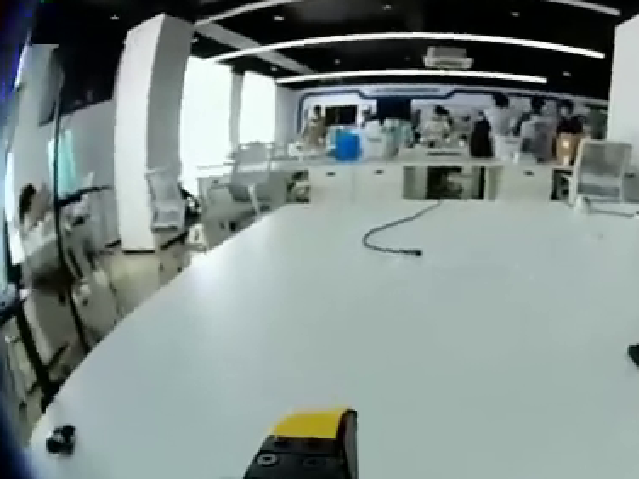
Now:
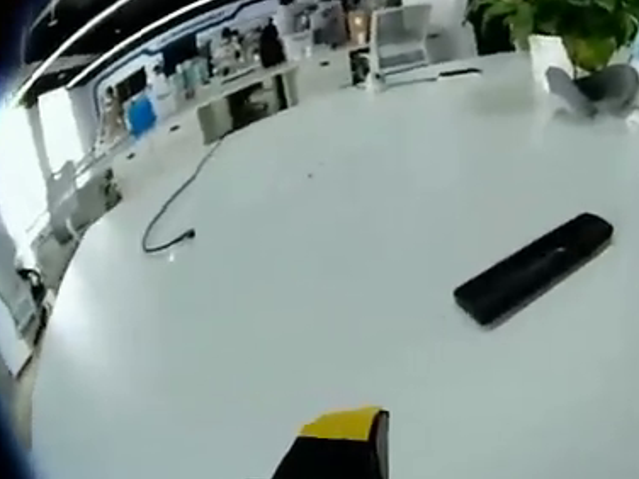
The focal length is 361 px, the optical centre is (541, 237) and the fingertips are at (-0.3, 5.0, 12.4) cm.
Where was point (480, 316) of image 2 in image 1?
out of view
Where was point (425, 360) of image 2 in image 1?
[597, 378]
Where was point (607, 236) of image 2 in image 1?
out of view
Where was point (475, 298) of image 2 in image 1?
out of view
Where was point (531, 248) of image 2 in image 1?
out of view
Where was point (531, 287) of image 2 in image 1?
out of view
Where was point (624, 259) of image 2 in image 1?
out of view
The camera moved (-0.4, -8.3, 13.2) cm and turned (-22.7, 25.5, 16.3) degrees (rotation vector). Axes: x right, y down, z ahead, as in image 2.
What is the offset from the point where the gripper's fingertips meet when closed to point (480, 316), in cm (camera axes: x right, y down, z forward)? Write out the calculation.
In image 1: out of view, so can't triangulate
Estimated depth ≈ 24.4 cm
Right of the camera ≈ -4.2 cm
Down from the camera ≈ 5.5 cm
From the fingertips = (right, down, depth) − fingertips = (-4.2, 5.5, 24.4) − (-0.3, 5.0, 12.4) = (-3.9, 0.5, 12.0) cm
Is that point where the fingertips would close? no
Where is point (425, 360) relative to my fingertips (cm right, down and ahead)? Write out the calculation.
In image 1: (597, 378)
Lens distortion: large, but it mostly cancels out here
With the camera's turn undone = (597, 378) rotated by (22.7, -25.5, -16.3) degrees = (451, 232)
Shift in y = 232 − 360 = -128 px
Pixels from centre = 232 − 237 = -5 px
Depth = (focal length × move down − pixels from centre × move ahead) / shift = (361 × (-8.3) − (-5) × 13.2) / (-128) = (-2996.3 − (-66)) / (-128) = -2930.3 / (-128) = 22.9 cm
Right of the camera ≈ -7.9 cm
Down from the camera ≈ 8.5 cm
From the fingertips = (right, down, depth) − fingertips = (-7.9, 8.5, 22.9) − (-0.3, 5.0, 12.4) = (-7.6, 3.5, 10.5) cm
Is that point where the fingertips would close? no
